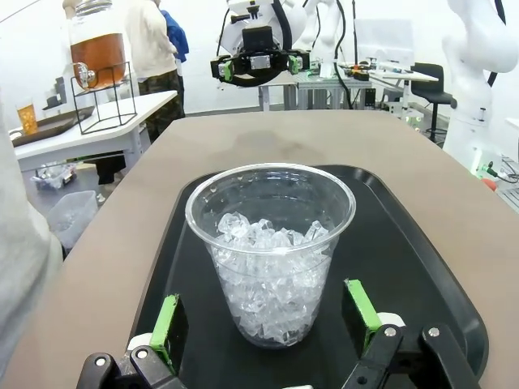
For the iced cup near column 269, row 220, is its width over 20 centimetres?
A. No B. Yes
Answer: A.
quick check: the tray near column 383, row 250 or the iced cup near column 269, row 220 closer to cam?
A. the iced cup B. the tray
Answer: A.
